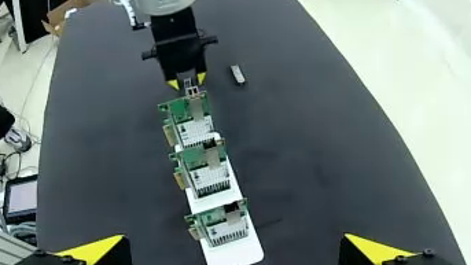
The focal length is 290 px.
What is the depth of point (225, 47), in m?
0.626
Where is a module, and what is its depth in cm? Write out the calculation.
Position in the image: (186, 114)
Endpoints: (164, 122), (210, 112)
Apparent span = sqrt((210 - 164)**2 + (122 - 112)**2) = 47 px
Actual span ~ 6.3 cm
Distance = focal length * actual span / apparent span = 290 * 6.3 / 47 = 38.9 cm
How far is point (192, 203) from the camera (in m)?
0.423
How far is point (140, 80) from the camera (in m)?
0.581
